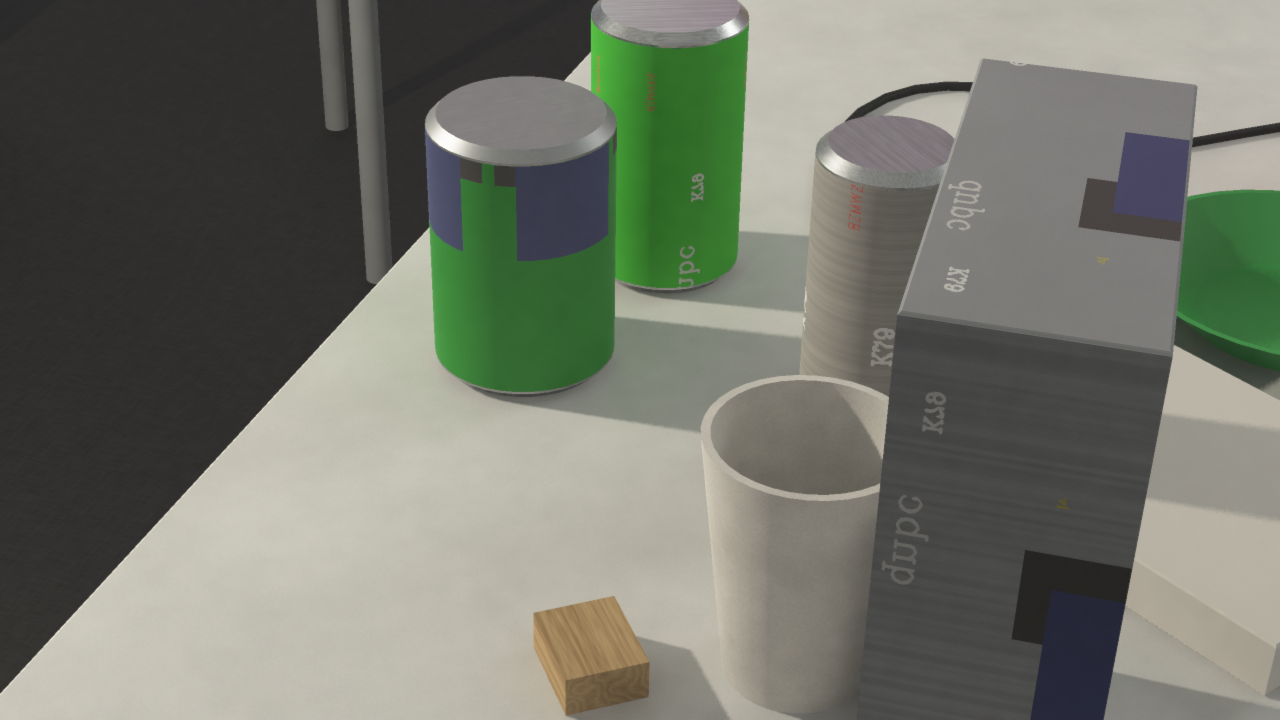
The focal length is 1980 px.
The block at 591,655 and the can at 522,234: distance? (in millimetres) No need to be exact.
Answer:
183
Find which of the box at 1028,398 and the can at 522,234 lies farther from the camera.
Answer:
can
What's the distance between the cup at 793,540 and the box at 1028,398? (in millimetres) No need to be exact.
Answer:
161
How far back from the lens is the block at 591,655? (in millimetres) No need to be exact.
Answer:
638
